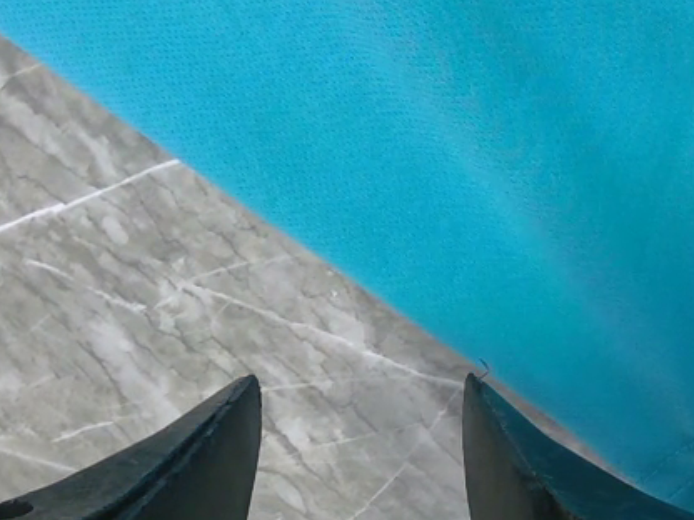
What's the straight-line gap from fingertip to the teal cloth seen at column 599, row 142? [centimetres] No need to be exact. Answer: 8 cm
